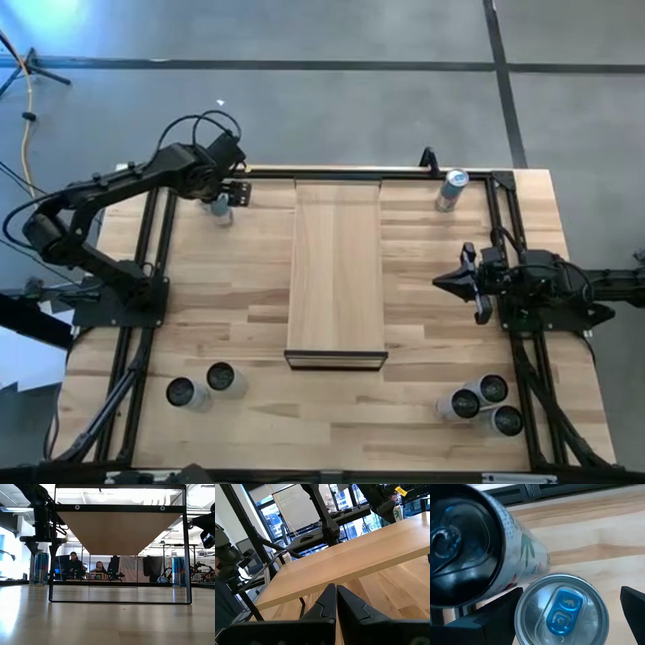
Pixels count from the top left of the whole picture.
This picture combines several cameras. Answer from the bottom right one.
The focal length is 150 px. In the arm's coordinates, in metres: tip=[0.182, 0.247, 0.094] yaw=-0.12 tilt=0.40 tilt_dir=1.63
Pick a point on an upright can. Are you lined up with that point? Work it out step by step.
Upright can: pixel (561, 617)
Where the gripper would land: (571, 595)
Error right in the picture ≈ -0.007 m
Error up in the picture ≈ -0.010 m
Picture right, in the arm's axes = (cos(yaw), sin(yaw)) = (cos(-0.12), sin(-0.12)) = (0.993, -0.120)
Picture up, in the arm's axes = (-sin(yaw), cos(yaw)) = (0.120, 0.993)
Move = error right · picture right + error up · picture up = -0.007 · (0.993, -0.120) + (-0.010) · (0.120, 0.993) = (-0.008, -0.009) m
New position = tip + move = (0.182, 0.247) + (-0.008, -0.009) = (0.174, 0.238) m
Length of the move = √((-0.008)² + (-0.009)²) = 0.012 m
Lined up (within 0.02 m)? 0.012 < 0.02, so yes
